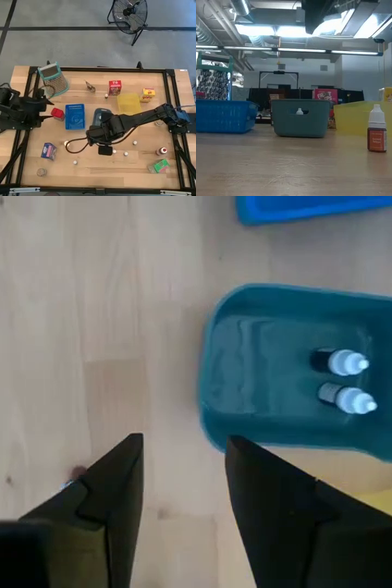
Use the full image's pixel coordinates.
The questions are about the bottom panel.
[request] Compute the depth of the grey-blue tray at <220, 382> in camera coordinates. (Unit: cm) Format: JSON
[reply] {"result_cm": 27.3}
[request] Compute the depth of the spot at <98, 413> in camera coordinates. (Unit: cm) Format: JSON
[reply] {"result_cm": 26.0}
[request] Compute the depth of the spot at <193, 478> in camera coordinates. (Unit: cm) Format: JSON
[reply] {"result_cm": 28.3}
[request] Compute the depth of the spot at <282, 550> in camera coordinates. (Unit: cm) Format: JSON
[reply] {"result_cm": 7.3}
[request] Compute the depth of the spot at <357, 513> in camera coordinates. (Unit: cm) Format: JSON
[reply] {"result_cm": 6.5}
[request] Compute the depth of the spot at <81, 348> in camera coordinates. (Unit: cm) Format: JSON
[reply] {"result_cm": 25.1}
